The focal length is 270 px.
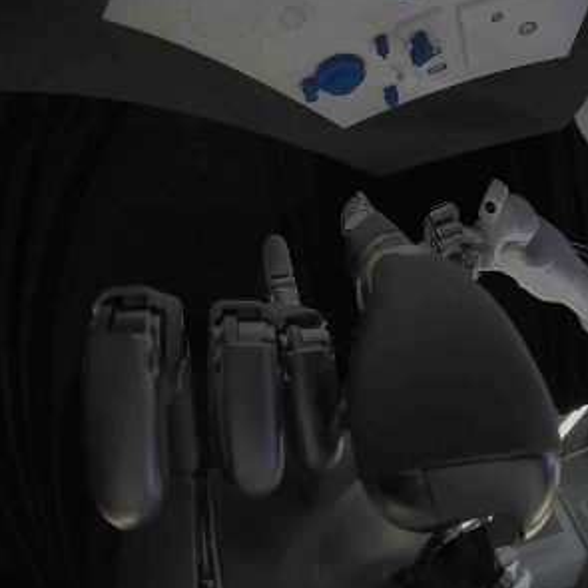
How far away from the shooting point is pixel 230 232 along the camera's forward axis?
0.766m

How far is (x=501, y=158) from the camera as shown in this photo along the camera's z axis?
87.6 cm

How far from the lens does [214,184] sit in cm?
74.3

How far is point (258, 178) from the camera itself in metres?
0.812

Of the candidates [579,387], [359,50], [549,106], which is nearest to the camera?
[359,50]

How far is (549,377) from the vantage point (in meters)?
0.838

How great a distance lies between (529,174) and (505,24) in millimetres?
1184

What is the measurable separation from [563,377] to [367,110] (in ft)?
4.382

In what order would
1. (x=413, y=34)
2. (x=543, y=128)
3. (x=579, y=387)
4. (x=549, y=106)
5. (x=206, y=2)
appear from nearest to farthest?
(x=206, y=2) → (x=413, y=34) → (x=549, y=106) → (x=543, y=128) → (x=579, y=387)

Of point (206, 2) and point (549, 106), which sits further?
point (549, 106)

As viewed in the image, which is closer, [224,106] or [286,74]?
[286,74]

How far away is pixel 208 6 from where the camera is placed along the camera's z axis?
0.554 feet

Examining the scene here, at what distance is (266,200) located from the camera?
844 millimetres

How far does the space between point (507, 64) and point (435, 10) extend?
170 millimetres

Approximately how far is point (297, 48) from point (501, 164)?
1137 millimetres

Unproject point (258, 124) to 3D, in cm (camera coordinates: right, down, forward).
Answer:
(-6.4, -21.5, 39.6)

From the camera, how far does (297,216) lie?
91.3cm

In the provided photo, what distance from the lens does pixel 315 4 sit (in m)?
0.180

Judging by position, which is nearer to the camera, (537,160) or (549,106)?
(549,106)

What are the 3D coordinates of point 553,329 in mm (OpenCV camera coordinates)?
(1141, 152, 817)

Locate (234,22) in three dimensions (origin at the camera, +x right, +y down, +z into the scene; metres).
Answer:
(-0.063, -0.192, 0.191)

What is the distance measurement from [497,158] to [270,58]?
1.148 metres

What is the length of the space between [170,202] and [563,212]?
1.632 meters
